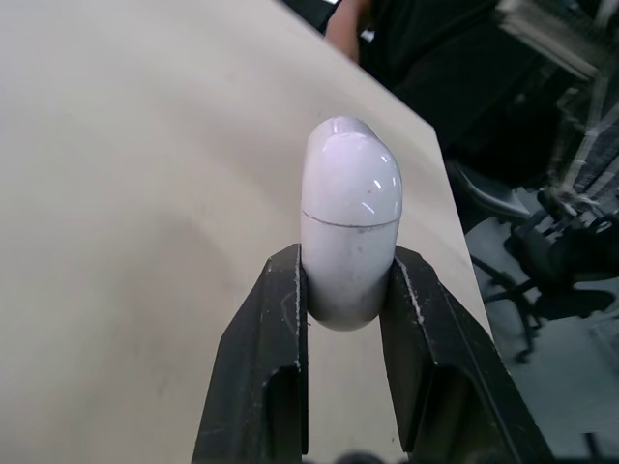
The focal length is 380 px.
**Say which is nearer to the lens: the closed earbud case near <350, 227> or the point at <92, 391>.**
closed earbud case near <350, 227>

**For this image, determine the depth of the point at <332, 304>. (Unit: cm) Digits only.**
7.9

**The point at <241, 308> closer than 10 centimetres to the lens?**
yes

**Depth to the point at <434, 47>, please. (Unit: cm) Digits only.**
80.0

